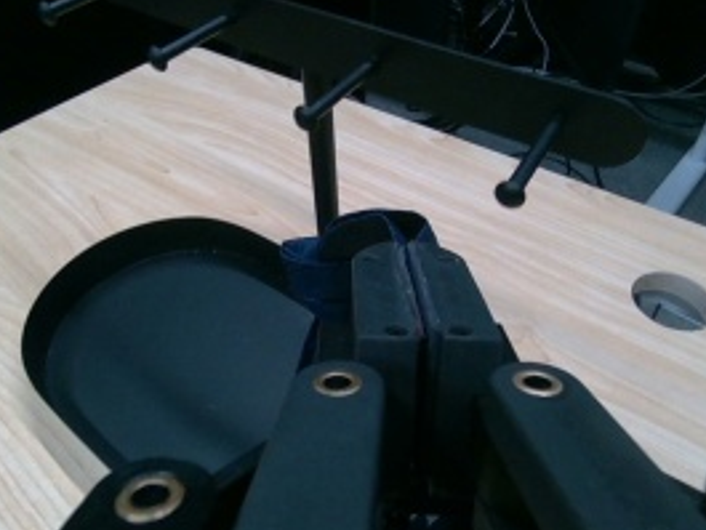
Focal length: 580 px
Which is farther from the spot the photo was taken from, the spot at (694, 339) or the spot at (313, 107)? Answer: The spot at (694, 339) is further.
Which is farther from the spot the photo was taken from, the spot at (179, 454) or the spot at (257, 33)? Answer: The spot at (179, 454) is further.
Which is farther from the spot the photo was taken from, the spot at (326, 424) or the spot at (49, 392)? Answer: The spot at (49, 392) is further.
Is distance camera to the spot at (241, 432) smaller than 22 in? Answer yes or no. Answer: yes
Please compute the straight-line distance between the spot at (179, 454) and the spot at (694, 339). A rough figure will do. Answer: Somewhere around 12 in.
